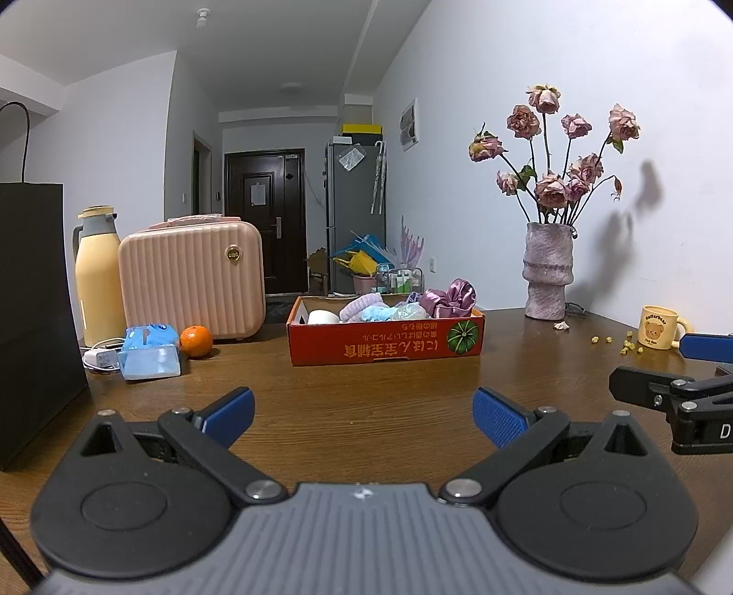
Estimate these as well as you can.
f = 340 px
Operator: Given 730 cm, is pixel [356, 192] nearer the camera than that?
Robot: Yes
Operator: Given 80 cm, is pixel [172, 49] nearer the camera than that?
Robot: No
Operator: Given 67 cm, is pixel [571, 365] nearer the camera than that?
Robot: Yes
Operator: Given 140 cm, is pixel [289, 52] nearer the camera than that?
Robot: No
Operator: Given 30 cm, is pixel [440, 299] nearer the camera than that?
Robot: No
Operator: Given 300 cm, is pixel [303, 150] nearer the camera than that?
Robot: No
